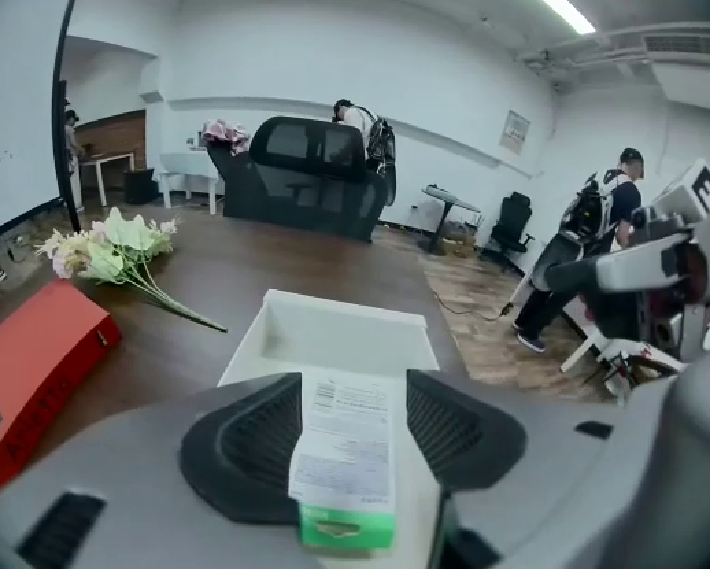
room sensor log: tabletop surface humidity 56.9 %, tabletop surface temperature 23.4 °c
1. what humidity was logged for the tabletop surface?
the tabletop surface humidity was logged as 56.9 %.
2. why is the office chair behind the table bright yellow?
it's not yellow, that chair is black.
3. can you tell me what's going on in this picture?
a gripper is holding a white and green package over a white bin on a dark table, with a couple of people wearing backpacks in the room behind.
4. Camera-to-open white container at x=339, y=313 range (centimeters)? No need to be exact.
It's 21 cm away.
5. is the spot at x=387, y=232 behind the small package at x=347, y=444 depth-wise
True or false?
True.
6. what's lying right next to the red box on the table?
a bunch of artificial-looking flowers
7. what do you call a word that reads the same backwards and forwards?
a palindrome
